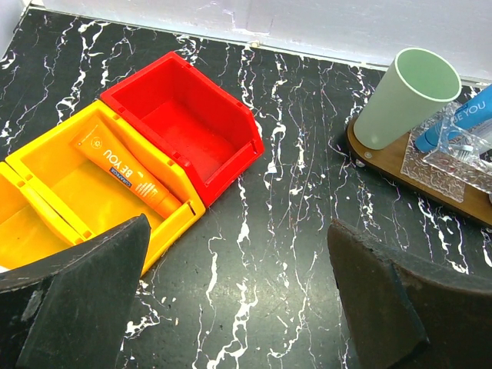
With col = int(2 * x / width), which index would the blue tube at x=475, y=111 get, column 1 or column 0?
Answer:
Column 1
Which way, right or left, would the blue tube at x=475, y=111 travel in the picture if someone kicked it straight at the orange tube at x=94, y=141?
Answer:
Left
